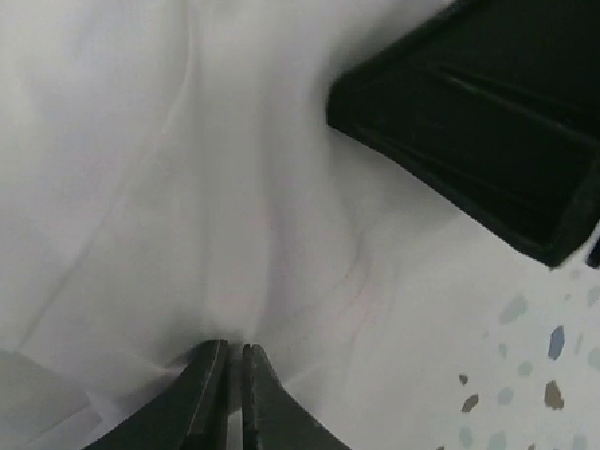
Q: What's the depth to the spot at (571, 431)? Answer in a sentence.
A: The estimated depth of the spot at (571, 431) from the camera is 26 cm.
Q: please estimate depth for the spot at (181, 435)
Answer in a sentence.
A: The distance between the lens and the spot at (181, 435) is 8 cm.
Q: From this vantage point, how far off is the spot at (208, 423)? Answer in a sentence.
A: Measured from the camera, the spot at (208, 423) is 8 cm away.
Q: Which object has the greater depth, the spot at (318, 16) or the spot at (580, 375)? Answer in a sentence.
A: Of the spot at (318, 16) and the spot at (580, 375), the one with the larger depth is the spot at (580, 375).
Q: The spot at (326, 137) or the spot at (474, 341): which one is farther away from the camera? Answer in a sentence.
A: Of the spot at (326, 137) and the spot at (474, 341), the one sitting further away is the spot at (474, 341).
